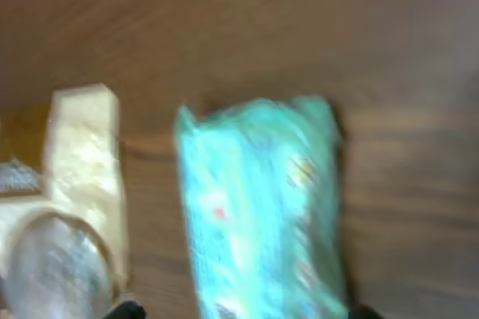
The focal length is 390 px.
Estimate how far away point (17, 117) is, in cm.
26.1
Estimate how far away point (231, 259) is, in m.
0.162
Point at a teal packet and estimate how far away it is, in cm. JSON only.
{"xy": [255, 152], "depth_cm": 14.8}
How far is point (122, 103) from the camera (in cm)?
22.9
